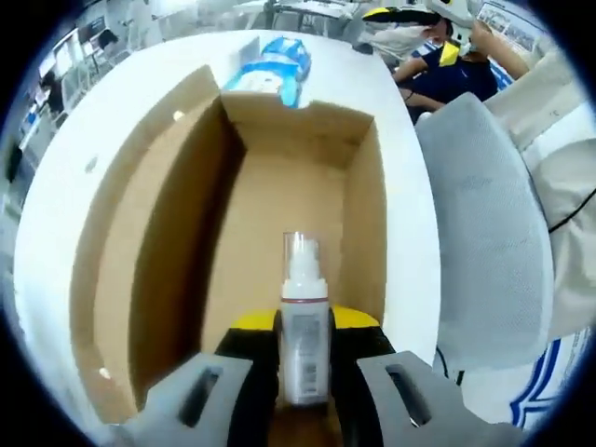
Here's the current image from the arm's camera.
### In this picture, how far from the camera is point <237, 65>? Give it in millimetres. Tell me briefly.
Depth: 276 millimetres.

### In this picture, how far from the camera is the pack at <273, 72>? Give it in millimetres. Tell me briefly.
Depth: 261 millimetres.

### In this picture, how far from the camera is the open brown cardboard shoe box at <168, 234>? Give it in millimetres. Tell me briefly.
Depth: 120 millimetres.

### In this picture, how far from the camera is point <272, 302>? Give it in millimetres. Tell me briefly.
Depth: 174 millimetres.

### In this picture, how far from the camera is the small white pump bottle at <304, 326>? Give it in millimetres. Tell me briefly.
Depth: 101 millimetres.

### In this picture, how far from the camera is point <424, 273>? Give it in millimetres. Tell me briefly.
Depth: 212 millimetres.

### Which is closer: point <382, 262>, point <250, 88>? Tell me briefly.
Should be point <382, 262>.

